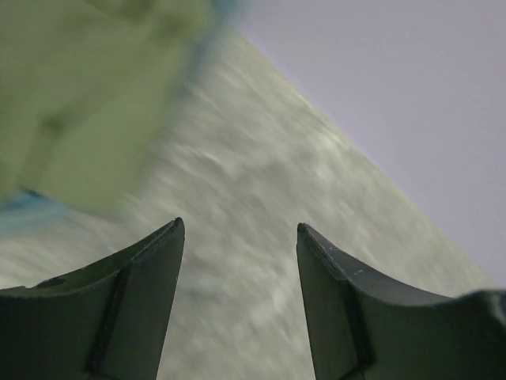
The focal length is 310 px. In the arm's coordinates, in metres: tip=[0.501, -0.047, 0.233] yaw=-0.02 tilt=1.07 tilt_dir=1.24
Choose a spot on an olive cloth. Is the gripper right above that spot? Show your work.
Olive cloth: at (92, 69)
Spot straight below the gripper: (150, 226)
Error right in the image ≈ -0.069 m
Error up in the image ≈ 0.125 m
Image right, in the arm's axes = (cos(yaw), sin(yaw)) = (cos(-0.02), sin(-0.02)) = (1.000, -0.020)
Image up, in the arm's axes = (-sin(yaw), cos(yaw)) = (0.020, 1.000)
Move = error right · image right + error up · image up = -0.069 · (1.000, -0.020) + 0.125 · (0.020, 1.000) = (-0.067, 0.126) m
Target = tip + move = (0.501, -0.047) + (-0.067, 0.126) = (0.434, 0.079) m
Distance to move = √((-0.067)² + 0.126²) = 0.143 m
Lined up (within 0.02 m)? 0.143 ≥ 0.02, so no
